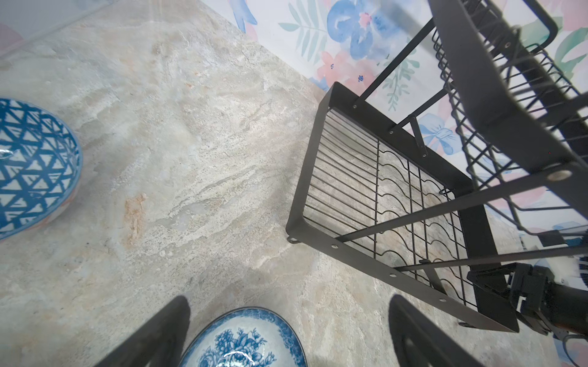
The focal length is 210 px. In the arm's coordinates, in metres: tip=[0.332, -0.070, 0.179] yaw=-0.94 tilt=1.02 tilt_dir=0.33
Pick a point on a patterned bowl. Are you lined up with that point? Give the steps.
Patterned bowl: at (250, 338)
Spot straight below the gripper: (221, 306)
Gap right in the picture ≈ 0.029 m
Gap up in the picture ≈ -0.028 m
Picture right, in the arm's axes = (cos(yaw), sin(yaw)) = (cos(-0.94), sin(-0.94)) = (0.590, -0.808)
Picture up, in the arm's axes = (-sin(yaw), cos(yaw)) = (0.808, 0.590)
Move = gap right × picture right + gap up × picture up = 0.029 × (0.590, -0.808) + (-0.028) × (0.808, 0.590) = (-0.006, -0.040) m
Goal = tip + move = (0.332, -0.070) + (-0.006, -0.040) = (0.326, -0.110) m
Length of the move = √((-0.006)² + (-0.040)²) = 0.040 m
Lined up (within 0.02 m)? 0.040 ≥ 0.02, so no
